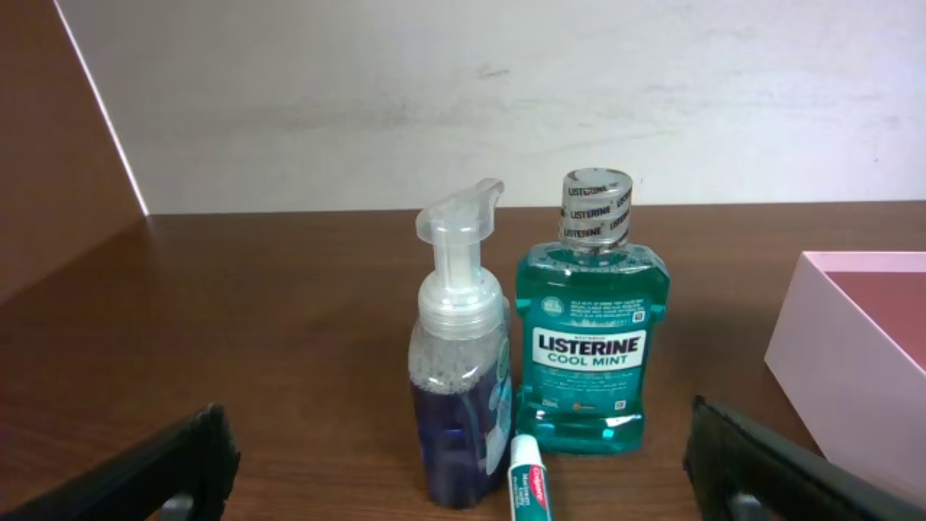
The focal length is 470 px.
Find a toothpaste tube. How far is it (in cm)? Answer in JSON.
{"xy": [531, 478], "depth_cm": 25.2}
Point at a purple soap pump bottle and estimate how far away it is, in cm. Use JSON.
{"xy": [462, 391], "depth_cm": 21.6}
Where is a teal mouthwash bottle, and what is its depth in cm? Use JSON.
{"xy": [593, 333], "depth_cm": 23.6}
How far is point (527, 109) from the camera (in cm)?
56.5
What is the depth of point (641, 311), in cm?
22.8
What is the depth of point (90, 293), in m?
0.50
